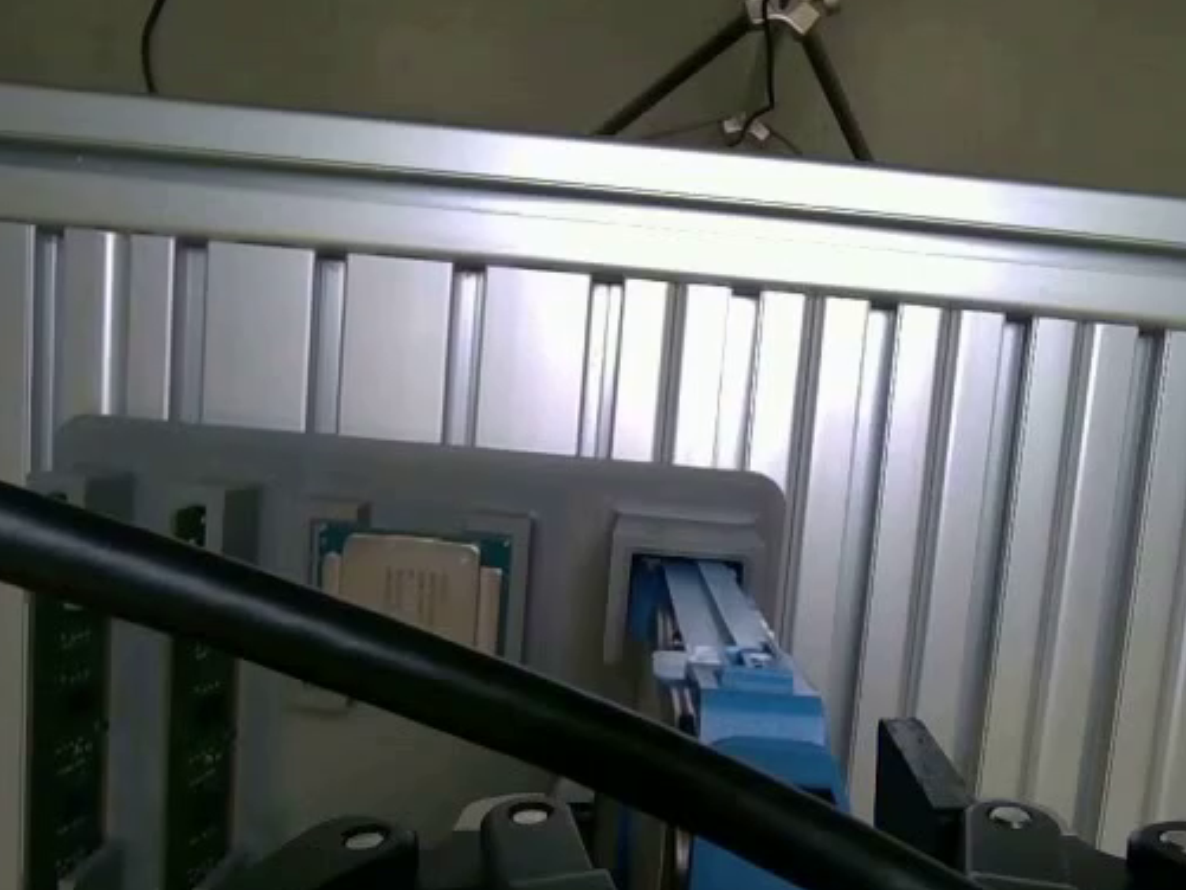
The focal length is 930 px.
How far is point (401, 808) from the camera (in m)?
0.268
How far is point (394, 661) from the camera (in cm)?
7.3
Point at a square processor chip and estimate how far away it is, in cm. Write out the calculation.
Pixel: (415, 588)
Edge pixels: (317, 579), (501, 595)
Size in the image = √((501 − 317)² + (595 − 579)²) = 185 px
Actual size ≈ 5.0 cm
Depth = focal length × actual size ÷ size in the image = 930 × 5.0 ÷ 185 = 25.1 cm
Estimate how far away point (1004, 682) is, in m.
0.281
